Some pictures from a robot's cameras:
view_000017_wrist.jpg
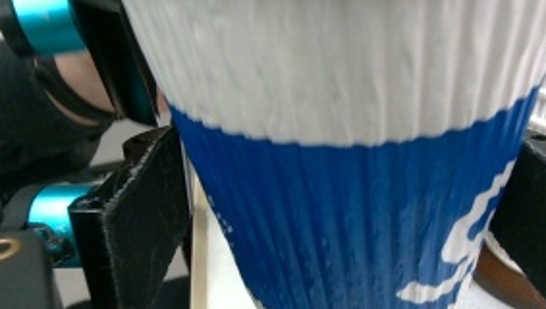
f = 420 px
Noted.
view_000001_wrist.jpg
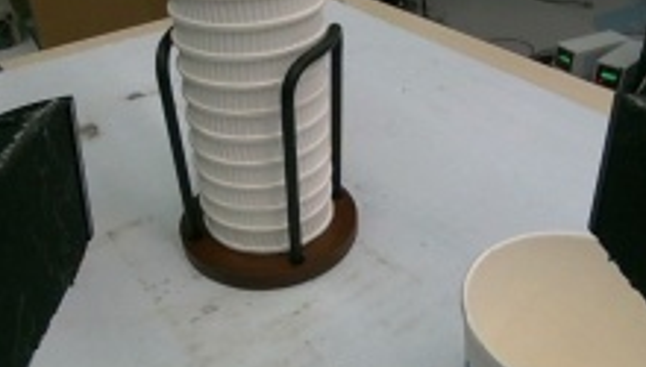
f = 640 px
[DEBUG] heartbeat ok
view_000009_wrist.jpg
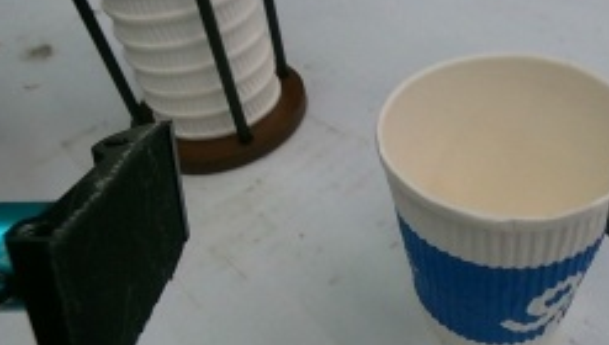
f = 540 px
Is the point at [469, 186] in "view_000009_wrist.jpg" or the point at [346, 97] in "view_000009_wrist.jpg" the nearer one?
That would be the point at [469, 186] in "view_000009_wrist.jpg".
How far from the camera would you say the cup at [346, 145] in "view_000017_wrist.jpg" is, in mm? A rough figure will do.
It's about 62 mm away.
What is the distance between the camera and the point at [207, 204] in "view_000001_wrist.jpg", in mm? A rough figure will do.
About 351 mm from the camera.
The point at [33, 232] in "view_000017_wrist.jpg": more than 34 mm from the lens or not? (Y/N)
Y.
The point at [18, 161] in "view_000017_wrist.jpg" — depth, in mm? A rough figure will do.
The camera is 299 mm from the point at [18, 161] in "view_000017_wrist.jpg".
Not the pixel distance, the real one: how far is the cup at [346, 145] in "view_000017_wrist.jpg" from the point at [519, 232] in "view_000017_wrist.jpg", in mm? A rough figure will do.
55 mm or so.
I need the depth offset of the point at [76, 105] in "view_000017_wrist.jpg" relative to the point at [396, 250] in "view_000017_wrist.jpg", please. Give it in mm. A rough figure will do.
By about 162 mm.
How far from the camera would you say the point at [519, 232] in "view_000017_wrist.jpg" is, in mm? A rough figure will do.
Approximately 89 mm.
